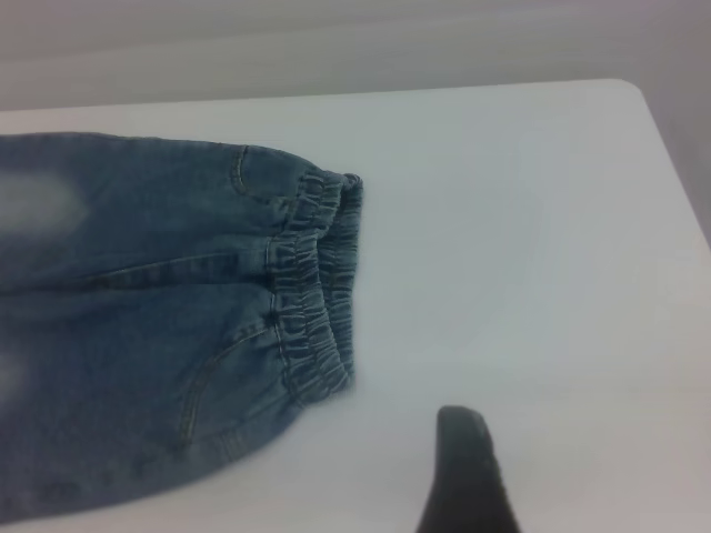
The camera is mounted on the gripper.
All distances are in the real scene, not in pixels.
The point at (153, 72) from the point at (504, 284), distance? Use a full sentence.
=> The distance separating the point at (153, 72) and the point at (504, 284) is roughly 18.9 in.
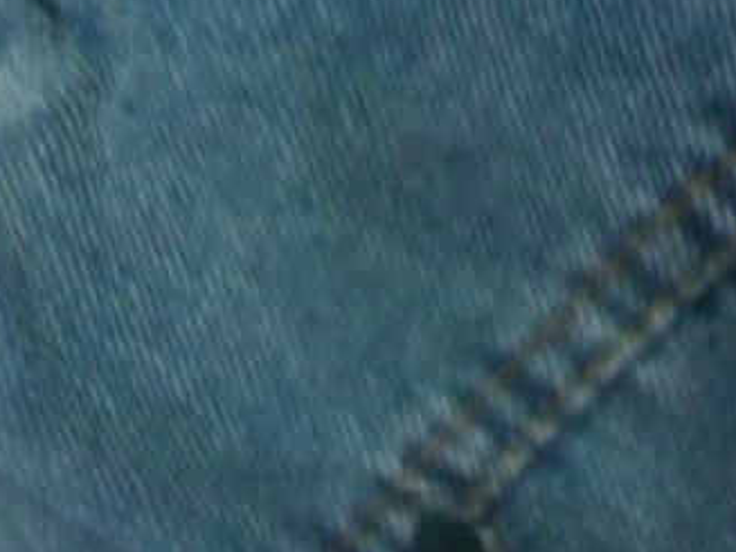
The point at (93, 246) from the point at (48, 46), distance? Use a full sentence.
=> The distance separating the point at (93, 246) and the point at (48, 46) is roughly 1.0 in.
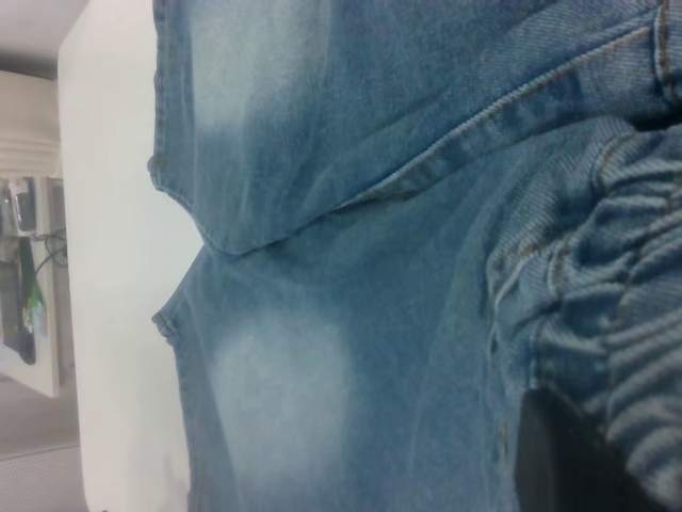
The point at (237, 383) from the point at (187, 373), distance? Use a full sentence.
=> The distance separating the point at (237, 383) and the point at (187, 373) is roughly 3.9 in.
